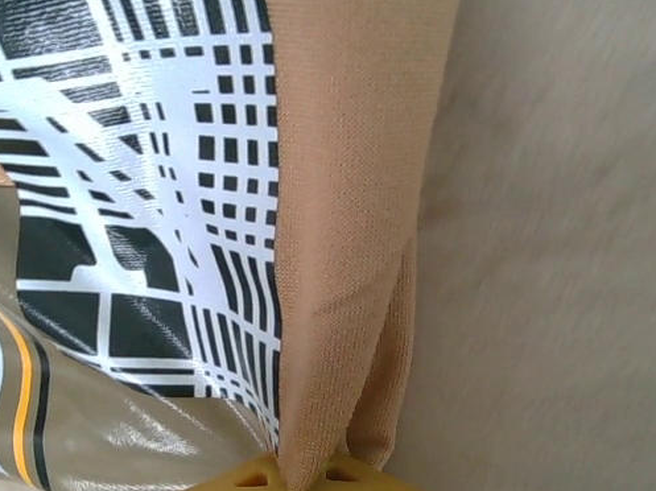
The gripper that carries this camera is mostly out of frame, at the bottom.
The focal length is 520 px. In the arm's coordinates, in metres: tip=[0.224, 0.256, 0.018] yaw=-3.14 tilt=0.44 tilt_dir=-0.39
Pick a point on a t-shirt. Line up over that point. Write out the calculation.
T-shirt: at (346, 174)
Where the gripper would land: (312, 459)
Offset right in the picture ≈ 0.011 m
Offset up in the picture ≈ 0.054 m
Picture right, in the arm's axes = (cos(yaw), sin(yaw)) = (cos(-3.14), sin(-3.14)) = (-1.000, -0.002)
Picture up, in the arm's axes = (-sin(yaw), cos(yaw)) = (0.002, -1.000)
Move = offset right × picture right + offset up × picture up = 0.011 × (-1.000, -0.002) + 0.054 × (0.002, -1.000) = (-0.011, -0.054) m
Goal = tip + move = (0.224, 0.256) + (-0.011, -0.054) = (0.213, 0.202) m
Length of the move = √((-0.011)² + (-0.054)²) = 0.055 m
Lined up to begin with (within 0.02 m)? 0.055 ≥ 0.02, so no
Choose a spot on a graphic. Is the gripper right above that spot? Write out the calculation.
Graphic: at (143, 149)
Where the gripper would land: (312, 459)
Offset right in the picture ≈ -0.032 m
Offset up in the picture ≈ 0.056 m
Picture right, in the arm's axes = (cos(yaw), sin(yaw)) = (cos(-3.14), sin(-3.14)) = (-1.000, -0.002)
Picture up, in the arm's axes = (-sin(yaw), cos(yaw)) = (0.002, -1.000)
Move = offset right × picture right + offset up × picture up = -0.032 × (-1.000, -0.002) + 0.056 × (0.002, -1.000) = (0.032, -0.056) m
Goal = tip + move = (0.224, 0.256) + (0.032, -0.056) = (0.256, 0.200) m
Length of the move = √(0.032² + (-0.056)²) = 0.064 m
Lined up (within 0.02 m)? 0.064 ≥ 0.02, so no
